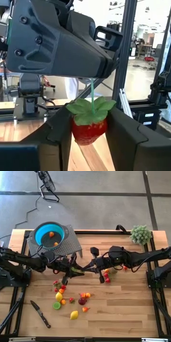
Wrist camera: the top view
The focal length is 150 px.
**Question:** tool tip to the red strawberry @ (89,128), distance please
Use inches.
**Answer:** roughly 0.8 in

